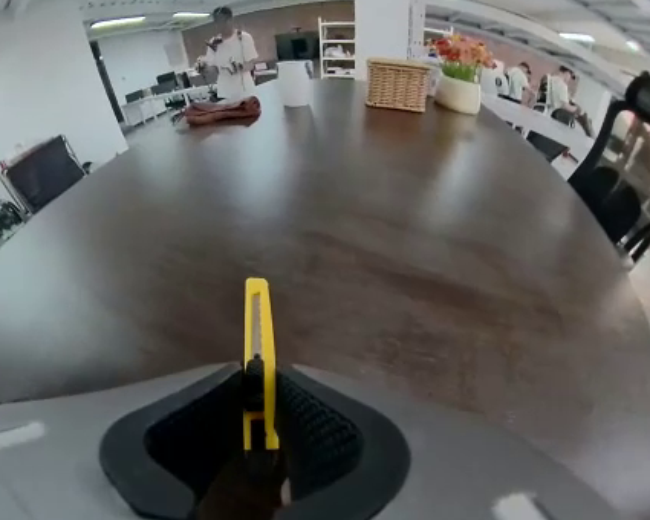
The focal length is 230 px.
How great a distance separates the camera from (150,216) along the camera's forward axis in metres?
0.177

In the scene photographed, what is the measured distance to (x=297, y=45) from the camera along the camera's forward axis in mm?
3905

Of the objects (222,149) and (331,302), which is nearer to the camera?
(331,302)

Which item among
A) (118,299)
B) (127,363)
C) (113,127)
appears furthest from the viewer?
(113,127)

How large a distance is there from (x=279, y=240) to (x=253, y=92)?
684 mm

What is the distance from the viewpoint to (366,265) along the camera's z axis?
0.508 ft

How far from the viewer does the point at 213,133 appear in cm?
33.0

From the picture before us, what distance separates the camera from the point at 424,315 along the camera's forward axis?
5.23 inches

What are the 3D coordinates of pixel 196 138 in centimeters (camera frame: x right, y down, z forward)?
(-20.7, -21.0, 31.8)

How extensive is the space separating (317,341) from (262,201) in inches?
5.35

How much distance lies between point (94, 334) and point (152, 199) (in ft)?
0.523

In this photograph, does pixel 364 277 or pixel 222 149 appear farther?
pixel 222 149

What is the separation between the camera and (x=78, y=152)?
171.8 cm

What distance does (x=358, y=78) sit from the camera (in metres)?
0.861

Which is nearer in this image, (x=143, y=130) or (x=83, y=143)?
(x=83, y=143)

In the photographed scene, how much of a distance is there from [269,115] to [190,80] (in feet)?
15.802

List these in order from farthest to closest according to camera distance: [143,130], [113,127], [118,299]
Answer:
[143,130] → [113,127] → [118,299]

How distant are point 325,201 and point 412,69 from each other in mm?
408

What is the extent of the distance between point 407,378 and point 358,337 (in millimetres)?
32

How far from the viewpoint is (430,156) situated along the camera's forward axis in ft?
0.925

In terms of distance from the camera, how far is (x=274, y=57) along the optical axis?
4.215 m

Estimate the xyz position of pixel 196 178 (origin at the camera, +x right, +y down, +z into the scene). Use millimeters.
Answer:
(-143, -96, 225)

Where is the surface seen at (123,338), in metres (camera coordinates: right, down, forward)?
(-0.118, 0.049, 0.099)
